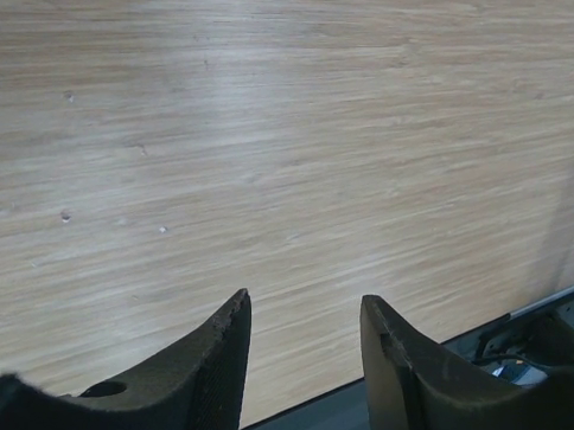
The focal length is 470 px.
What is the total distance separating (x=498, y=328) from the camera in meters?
0.485

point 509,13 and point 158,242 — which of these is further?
point 509,13

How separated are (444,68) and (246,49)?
0.129m

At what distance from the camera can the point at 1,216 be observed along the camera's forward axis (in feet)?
0.669

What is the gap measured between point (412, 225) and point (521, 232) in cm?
15.1

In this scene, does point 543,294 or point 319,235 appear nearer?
point 319,235

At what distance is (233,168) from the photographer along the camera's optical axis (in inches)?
9.66

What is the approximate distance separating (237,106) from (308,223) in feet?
0.294

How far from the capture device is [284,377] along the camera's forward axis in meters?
0.351

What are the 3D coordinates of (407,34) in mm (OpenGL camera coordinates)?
(66, 98, -256)

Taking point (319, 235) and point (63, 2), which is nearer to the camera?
point (63, 2)

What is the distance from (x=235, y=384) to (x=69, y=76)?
0.472ft

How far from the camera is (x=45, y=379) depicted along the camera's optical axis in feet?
0.826

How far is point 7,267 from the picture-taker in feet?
0.705

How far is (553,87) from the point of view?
1.110 ft

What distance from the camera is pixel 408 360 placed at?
3.40 inches

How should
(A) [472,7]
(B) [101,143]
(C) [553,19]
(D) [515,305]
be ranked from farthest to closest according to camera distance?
1. (D) [515,305]
2. (C) [553,19]
3. (A) [472,7]
4. (B) [101,143]

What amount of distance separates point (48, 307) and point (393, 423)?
203mm

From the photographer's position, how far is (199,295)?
10.82 inches

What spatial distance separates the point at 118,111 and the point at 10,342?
0.417 ft

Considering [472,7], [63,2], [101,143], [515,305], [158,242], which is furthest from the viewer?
[515,305]

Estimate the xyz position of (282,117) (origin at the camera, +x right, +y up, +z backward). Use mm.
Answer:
(-2, 50, -245)

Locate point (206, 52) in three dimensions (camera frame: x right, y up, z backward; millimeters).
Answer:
(-35, 71, -212)
